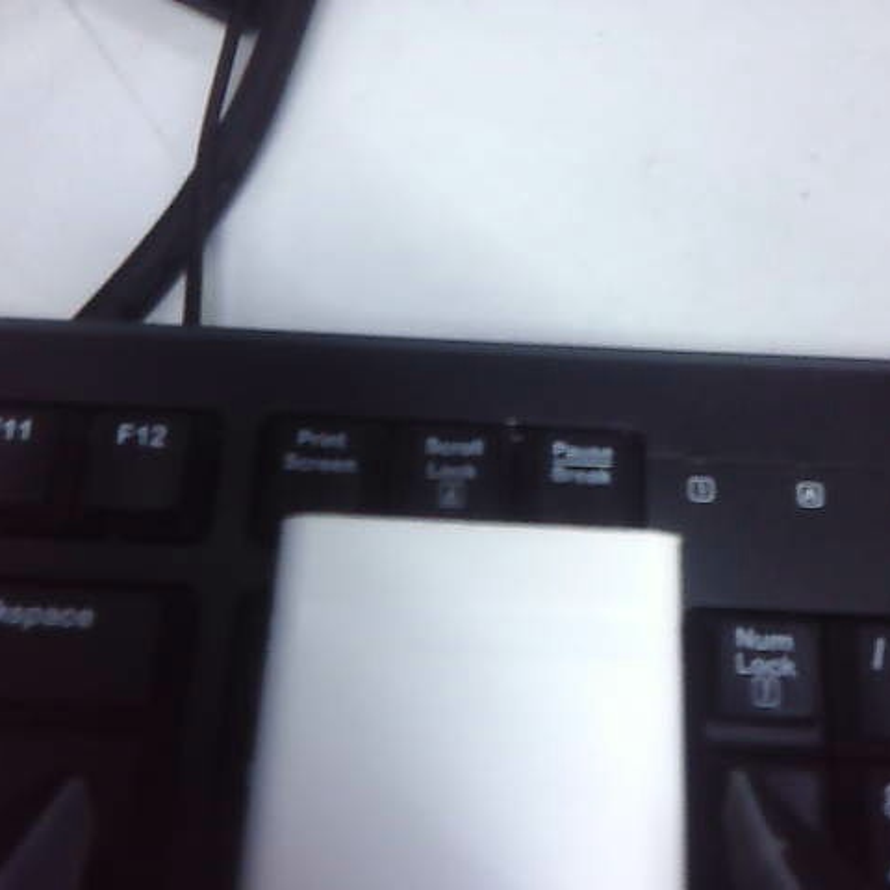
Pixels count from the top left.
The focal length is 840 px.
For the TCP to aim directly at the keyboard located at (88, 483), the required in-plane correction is 2 inches to the left and 1 inch up.
